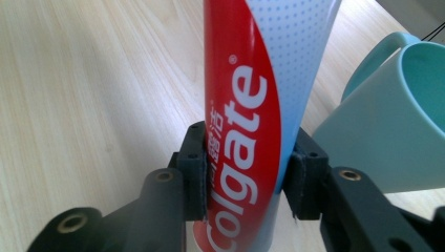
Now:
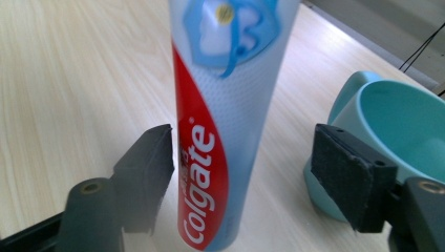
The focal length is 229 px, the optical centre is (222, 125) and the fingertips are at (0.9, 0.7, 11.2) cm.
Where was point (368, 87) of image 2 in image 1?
[410, 49]
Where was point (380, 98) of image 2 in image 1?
[416, 65]
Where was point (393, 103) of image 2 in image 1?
[428, 73]
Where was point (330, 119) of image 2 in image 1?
[346, 91]
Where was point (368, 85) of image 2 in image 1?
[410, 47]
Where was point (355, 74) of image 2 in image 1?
[389, 35]
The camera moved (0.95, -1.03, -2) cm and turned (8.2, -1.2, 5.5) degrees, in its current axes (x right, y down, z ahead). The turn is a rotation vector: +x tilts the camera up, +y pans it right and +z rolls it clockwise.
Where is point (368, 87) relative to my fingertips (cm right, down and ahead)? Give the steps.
In image 1: (410, 49)
Lens distortion: small
Without the rotation = (410, 49) rotated by (-8.2, 1.2, -5.5) degrees = (404, 66)
Disparity in x = 404 - 368 = 36 px
Pixels from centre = 404 - 222 = 182 px
Depth = (focal length * move right - pixels from centre * move ahead) / disparity = (229 * 0.95 - 182 * (-2)) / 36 = (217.55 - (-364)) / 36 = 581.55 / 36 = 16.2 cm
Right of the camera ≈ 10.5 cm
Down from the camera ≈ -2.7 cm
Offset = (right, down, depth) - fingertips = (10.5, -2.7, 16.2) - (0.9, 0.7, 11.2) = (9.6, -3.4, 5.0) cm
If I closed now, would that point be between the fingertips? no
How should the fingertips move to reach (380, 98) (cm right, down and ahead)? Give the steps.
In image 1: (416, 65)
Lens distortion: small
Without the rotation = (416, 65) rotated by (-8.2, 1.2, -5.5) degrees = (413, 80)
Disparity in x = 413 - 380 = 33 px
Pixels from centre = 413 - 222 = 191 px
Depth = (focal length * move right - pixels from centre * move ahead) / disparity = (229 * 0.95 - 191 * (-2)) / 33 = (217.55 - (-382)) / 33 = 599.55 / 33 = 18.2 cm
Right of the camera ≈ 12.7 cm
Down from the camera ≈ -2.2 cm
Offset = (right, down, depth) - fingertips = (12.7, -2.2, 18.2) - (0.9, 0.7, 11.2) = (11.8, -2.9, 7.0) cm
If I closed now, would that point be between the fingertips? no
